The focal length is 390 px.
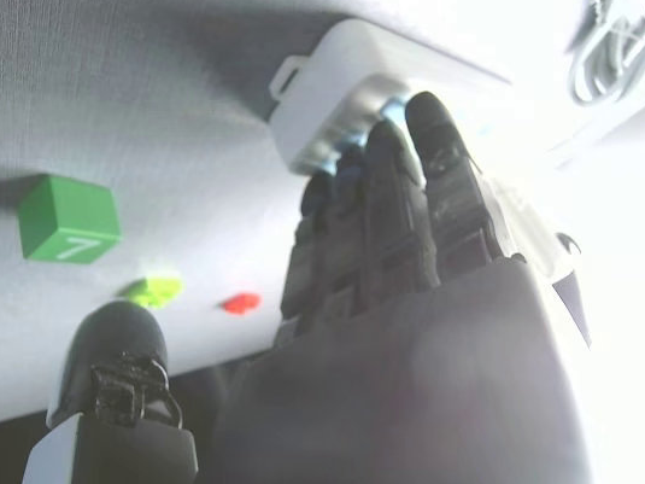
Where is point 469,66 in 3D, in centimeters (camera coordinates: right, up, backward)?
(7.9, 9.4, -21.0)

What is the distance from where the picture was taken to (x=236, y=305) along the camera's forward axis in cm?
42.3

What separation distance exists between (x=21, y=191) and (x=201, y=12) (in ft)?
0.369

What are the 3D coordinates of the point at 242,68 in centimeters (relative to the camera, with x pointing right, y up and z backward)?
(-3.2, 7.0, -15.8)

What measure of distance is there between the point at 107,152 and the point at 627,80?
274mm

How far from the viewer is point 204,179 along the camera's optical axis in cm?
21.2

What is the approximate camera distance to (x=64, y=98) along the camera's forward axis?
0.139 metres

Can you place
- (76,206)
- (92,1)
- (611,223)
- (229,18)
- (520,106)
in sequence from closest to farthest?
1. (92,1)
2. (229,18)
3. (76,206)
4. (520,106)
5. (611,223)

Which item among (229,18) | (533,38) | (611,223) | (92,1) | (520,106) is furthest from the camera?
(611,223)

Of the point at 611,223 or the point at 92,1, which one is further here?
the point at 611,223

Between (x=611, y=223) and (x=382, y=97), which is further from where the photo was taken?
(x=611, y=223)

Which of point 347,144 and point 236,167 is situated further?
point 236,167

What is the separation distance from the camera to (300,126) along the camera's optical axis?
6.55 inches

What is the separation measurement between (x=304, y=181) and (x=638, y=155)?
1.304 ft

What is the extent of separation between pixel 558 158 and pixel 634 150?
0.291 ft

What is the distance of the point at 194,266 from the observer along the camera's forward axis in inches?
12.06

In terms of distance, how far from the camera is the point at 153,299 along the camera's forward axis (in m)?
0.303

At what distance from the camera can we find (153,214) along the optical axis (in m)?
0.223

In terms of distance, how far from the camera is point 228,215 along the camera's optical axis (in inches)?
10.09

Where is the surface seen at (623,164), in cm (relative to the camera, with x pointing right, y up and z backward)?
(33.9, 8.7, -43.5)

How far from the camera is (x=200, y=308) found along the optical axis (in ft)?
1.330

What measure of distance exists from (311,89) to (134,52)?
65 millimetres

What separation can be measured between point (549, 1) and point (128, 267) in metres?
0.289
